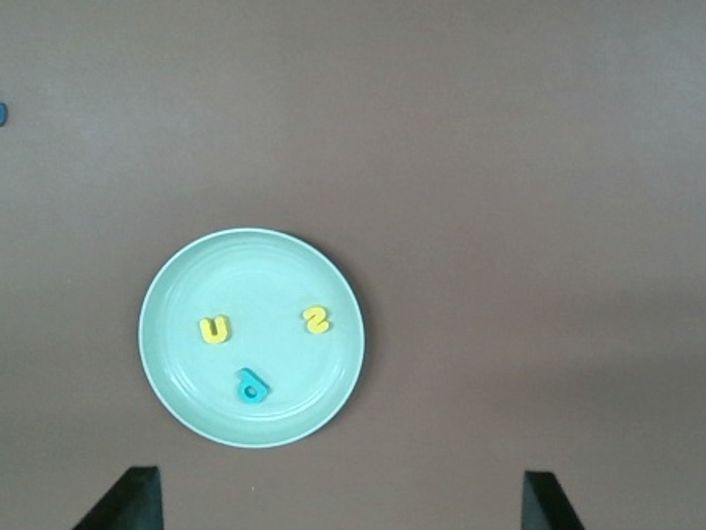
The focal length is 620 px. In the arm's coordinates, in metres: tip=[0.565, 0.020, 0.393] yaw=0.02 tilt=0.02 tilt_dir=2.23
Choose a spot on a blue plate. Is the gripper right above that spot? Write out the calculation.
Blue plate: at (251, 338)
Going straight down, the gripper lands at: (378, 284)
Error right in the picture ≈ -0.117 m
Error up in the picture ≈ -0.048 m
Picture right, in the arm's axes = (cos(yaw), sin(yaw)) = (cos(0.02), sin(0.02)) = (1.000, 0.020)
Picture up, in the arm's axes = (-sin(yaw), cos(yaw)) = (-0.020, 1.000)
Move = error right × picture right + error up × picture up = -0.117 × (1.000, 0.020) + (-0.048) × (-0.020, 1.000) = (-0.116, -0.050) m
Target = tip + move = (0.565, 0.020) + (-0.116, -0.050) = (0.449, -0.030) m
Length of the move = √((-0.116)² + (-0.050)²) = 0.126 m
Lined up (within 0.02 m)? 0.126 ≥ 0.02, so no
